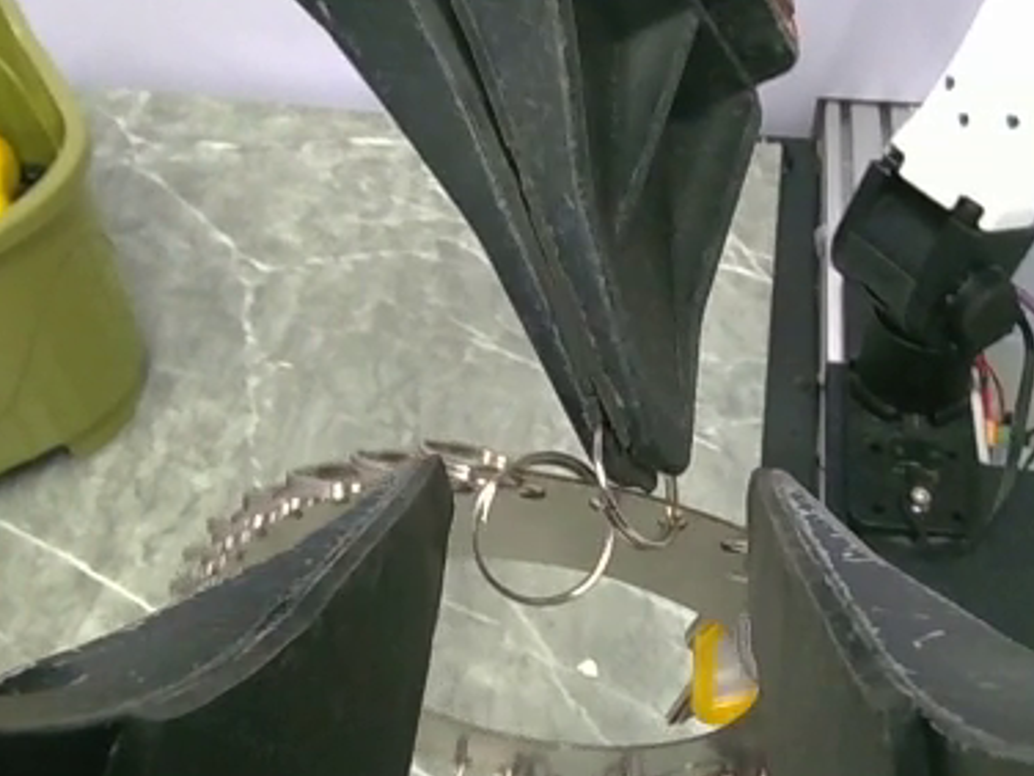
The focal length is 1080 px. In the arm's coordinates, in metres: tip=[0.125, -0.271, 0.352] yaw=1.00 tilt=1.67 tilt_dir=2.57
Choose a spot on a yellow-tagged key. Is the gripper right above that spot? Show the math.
Yellow-tagged key: pixel (724, 692)
Going straight down, the gripper lands at: (599, 573)
Offset right in the picture ≈ 0.020 m
Offset up in the picture ≈ -0.002 m
Picture right, in the arm's axes = (cos(yaw), sin(yaw)) = (cos(1.00), sin(1.00)) = (0.540, 0.841)
Picture up, in the arm's axes = (-sin(yaw), cos(yaw)) = (-0.841, 0.540)
Move = offset right × picture right + offset up × picture up = 0.020 × (0.540, 0.841) + (-0.002) × (-0.841, 0.540) = (0.012, 0.016) m
Goal = tip + move = (0.125, -0.271) + (0.012, 0.016) = (0.137, -0.255) m
Distance to move = √(0.012² + 0.016²) = 0.02000 m
Lined up (within 0.02 m)? 0.02000 ≥ 0.02, so no
